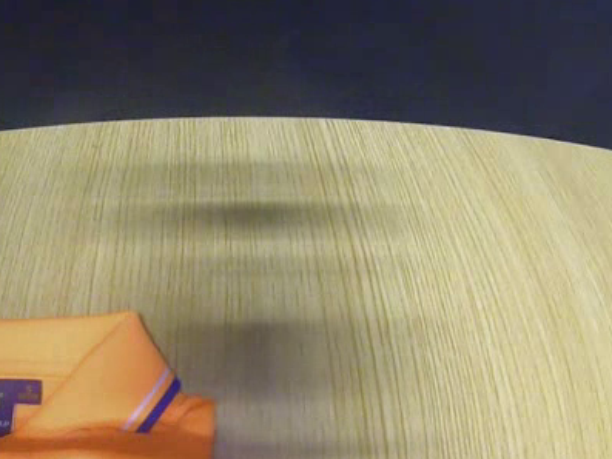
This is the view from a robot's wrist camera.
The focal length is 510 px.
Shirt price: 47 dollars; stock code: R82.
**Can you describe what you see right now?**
I see a light wood-grain table with an orange collared shirt at the lower left and a dark background behind it.

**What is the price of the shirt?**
The shirt costs 47 dollars.

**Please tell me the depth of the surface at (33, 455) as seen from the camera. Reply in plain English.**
The surface at (33, 455) sits 0.130 m from the camera.

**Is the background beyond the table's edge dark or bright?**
It is dark.

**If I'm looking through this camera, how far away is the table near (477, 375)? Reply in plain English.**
Measured from the camera, the table near (477, 375) is 0.208 m away.

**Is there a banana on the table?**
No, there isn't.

